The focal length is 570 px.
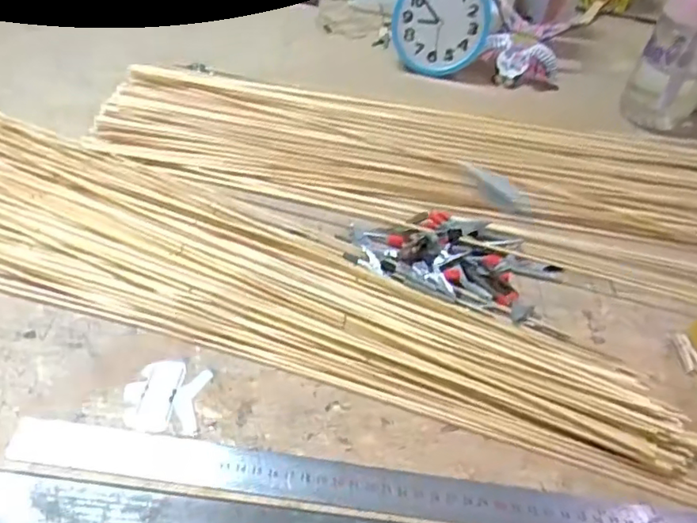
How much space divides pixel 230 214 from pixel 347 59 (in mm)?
383

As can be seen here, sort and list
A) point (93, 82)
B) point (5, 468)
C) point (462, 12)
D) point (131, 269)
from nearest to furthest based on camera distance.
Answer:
point (5, 468), point (131, 269), point (93, 82), point (462, 12)

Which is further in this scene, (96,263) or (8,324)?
(96,263)

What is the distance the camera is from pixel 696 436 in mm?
378

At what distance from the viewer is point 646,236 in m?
0.543

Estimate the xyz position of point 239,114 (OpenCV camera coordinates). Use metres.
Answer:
(-0.109, -0.144, 0.569)

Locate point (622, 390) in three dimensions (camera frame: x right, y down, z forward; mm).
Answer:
(185, 88, 387)

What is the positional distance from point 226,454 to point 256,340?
0.288ft

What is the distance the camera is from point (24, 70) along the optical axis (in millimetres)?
641

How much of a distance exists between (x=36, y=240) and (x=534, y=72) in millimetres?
627

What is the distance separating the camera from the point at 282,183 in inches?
21.47

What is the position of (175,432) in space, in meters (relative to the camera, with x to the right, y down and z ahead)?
(-0.111, 0.109, 0.351)

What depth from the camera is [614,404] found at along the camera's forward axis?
379 mm

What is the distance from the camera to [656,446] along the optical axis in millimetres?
360

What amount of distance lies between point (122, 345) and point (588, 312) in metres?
0.365

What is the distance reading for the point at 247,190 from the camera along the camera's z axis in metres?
0.530

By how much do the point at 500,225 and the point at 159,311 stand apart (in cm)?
30.3

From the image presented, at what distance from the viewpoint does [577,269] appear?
1.660ft

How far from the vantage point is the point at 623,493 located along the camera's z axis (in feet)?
1.166

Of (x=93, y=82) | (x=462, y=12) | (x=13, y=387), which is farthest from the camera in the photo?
(x=462, y=12)

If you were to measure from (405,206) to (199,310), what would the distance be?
22.1cm

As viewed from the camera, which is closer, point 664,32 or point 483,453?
point 483,453
